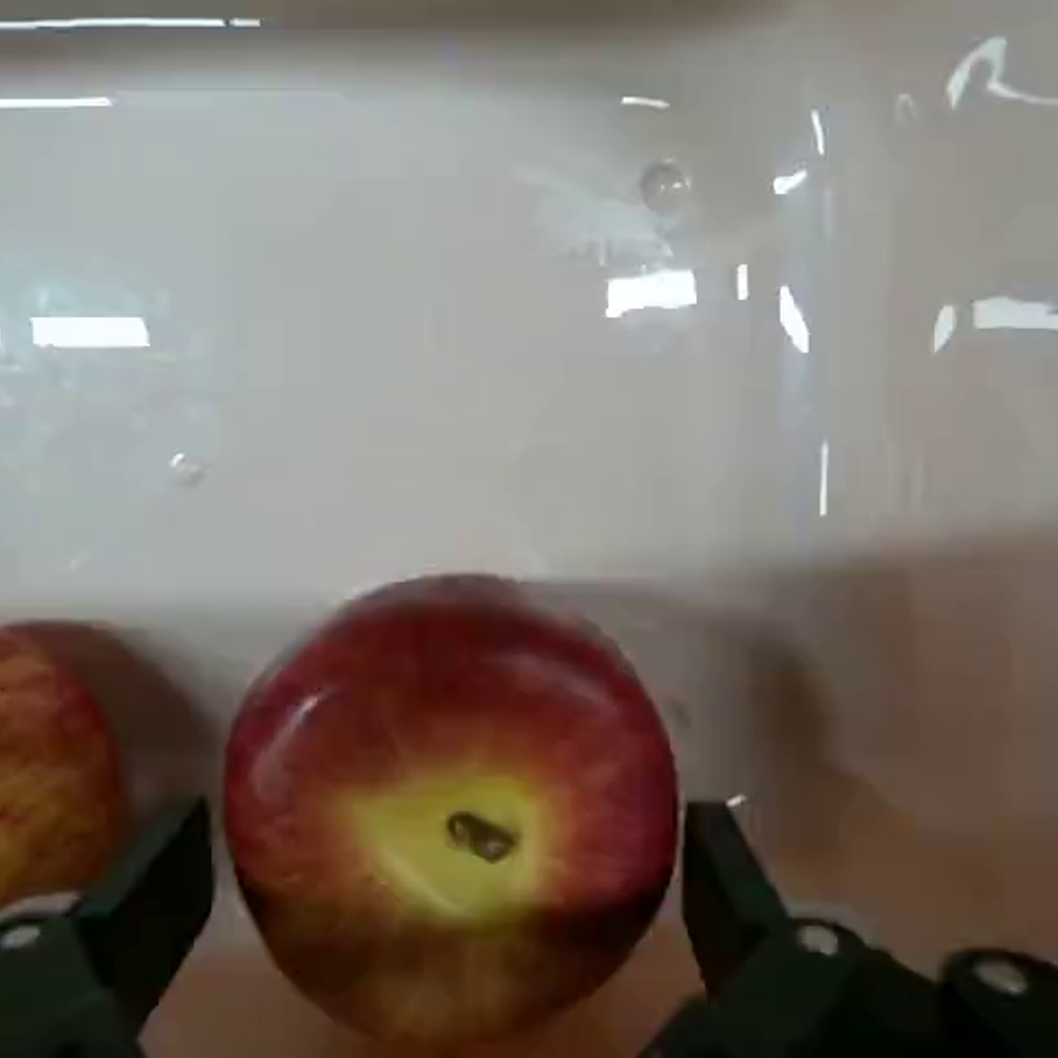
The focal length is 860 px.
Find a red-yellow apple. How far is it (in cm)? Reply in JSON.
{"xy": [452, 810], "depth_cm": 11.6}
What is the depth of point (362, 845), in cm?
11.7
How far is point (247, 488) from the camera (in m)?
0.18
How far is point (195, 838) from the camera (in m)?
0.13
